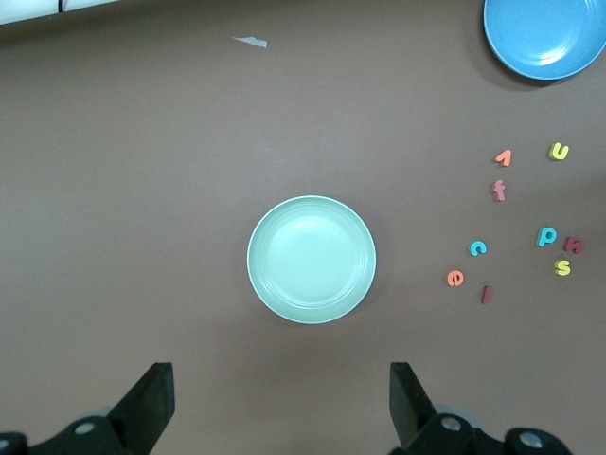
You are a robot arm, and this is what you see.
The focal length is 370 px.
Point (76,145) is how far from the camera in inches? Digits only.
22.7
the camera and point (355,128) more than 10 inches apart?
yes
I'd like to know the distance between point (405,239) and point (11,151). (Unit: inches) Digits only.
25.2
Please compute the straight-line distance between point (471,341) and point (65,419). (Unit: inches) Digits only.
26.5
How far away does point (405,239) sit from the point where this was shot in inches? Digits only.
23.1
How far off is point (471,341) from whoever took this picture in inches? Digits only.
23.4
